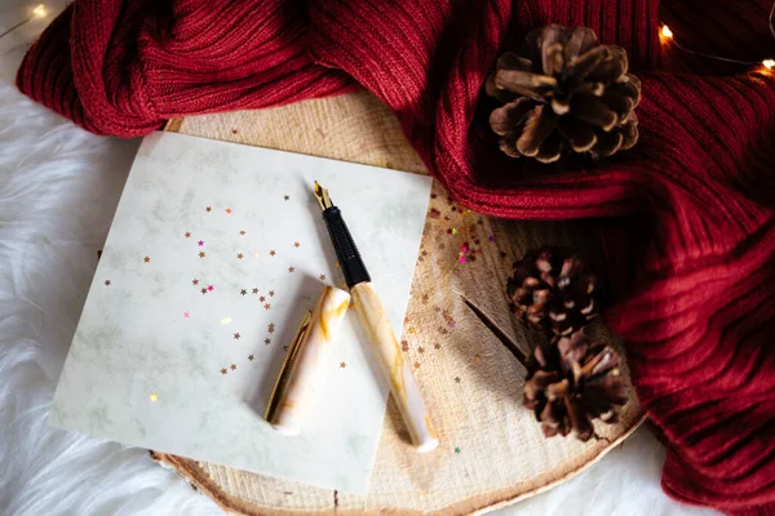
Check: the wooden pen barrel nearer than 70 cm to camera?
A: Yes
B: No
A
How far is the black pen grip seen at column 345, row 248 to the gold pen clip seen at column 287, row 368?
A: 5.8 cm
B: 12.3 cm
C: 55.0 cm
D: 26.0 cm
A
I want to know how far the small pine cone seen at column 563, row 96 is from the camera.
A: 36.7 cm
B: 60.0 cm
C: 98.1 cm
A
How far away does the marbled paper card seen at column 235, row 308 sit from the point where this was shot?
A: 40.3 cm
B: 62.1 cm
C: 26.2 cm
A
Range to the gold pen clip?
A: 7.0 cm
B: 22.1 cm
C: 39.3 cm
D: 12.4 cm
C
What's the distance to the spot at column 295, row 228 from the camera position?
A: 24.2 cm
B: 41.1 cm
B
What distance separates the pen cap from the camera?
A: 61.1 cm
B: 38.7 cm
B
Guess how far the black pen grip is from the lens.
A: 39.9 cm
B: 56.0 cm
A
